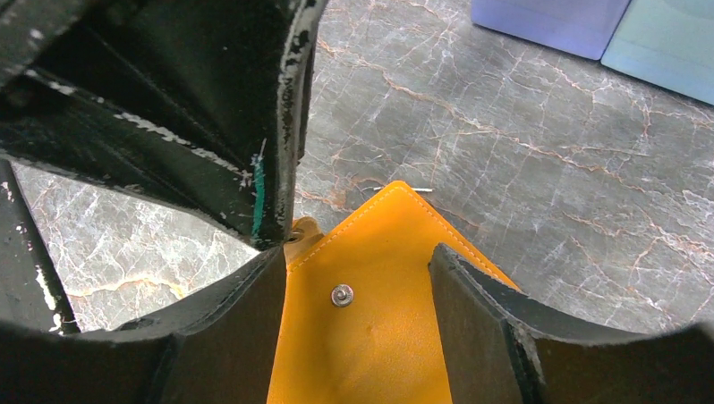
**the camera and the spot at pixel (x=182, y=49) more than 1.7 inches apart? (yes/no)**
yes

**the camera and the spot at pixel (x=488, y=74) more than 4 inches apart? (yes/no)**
yes

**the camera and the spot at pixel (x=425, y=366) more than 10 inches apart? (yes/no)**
no

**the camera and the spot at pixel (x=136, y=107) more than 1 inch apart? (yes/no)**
yes

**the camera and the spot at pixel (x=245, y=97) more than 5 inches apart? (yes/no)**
no

